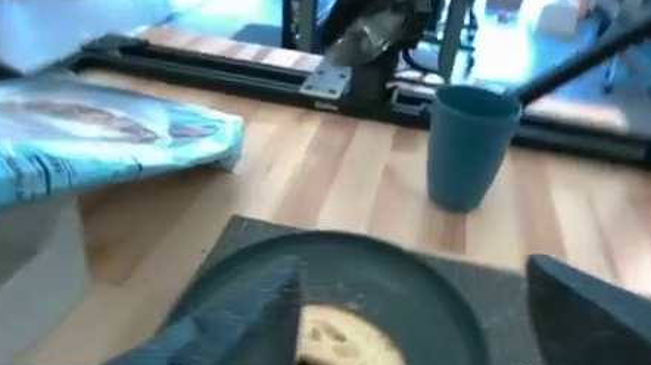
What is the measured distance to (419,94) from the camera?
61.1 cm

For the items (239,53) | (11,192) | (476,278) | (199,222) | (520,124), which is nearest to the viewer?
(11,192)

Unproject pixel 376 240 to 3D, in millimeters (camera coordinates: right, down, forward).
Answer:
(39, 44, 360)

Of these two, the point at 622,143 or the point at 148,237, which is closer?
the point at 148,237

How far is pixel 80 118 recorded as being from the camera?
387 millimetres

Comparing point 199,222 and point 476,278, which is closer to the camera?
point 476,278

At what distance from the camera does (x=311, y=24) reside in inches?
77.54

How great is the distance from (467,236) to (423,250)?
4.9cm

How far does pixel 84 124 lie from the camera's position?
37.5 centimetres

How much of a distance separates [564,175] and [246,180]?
35.0cm

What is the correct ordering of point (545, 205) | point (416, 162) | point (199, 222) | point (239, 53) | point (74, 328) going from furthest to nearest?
1. point (239, 53)
2. point (416, 162)
3. point (545, 205)
4. point (199, 222)
5. point (74, 328)

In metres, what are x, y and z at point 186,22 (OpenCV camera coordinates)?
(-0.964, -1.119, 3.465)

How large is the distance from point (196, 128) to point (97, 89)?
12.1 centimetres

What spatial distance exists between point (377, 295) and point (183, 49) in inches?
19.46

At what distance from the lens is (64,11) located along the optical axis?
3.496 meters

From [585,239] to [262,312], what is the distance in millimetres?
431

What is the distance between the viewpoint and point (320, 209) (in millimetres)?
440

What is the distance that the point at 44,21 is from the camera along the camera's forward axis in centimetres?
330.4

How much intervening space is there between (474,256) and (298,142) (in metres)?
0.238

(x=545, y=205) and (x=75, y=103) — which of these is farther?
(x=545, y=205)

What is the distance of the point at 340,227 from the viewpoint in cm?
41.9

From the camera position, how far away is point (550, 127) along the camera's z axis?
1.934 ft

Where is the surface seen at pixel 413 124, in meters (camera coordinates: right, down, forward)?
(0.109, -0.072, 0.583)
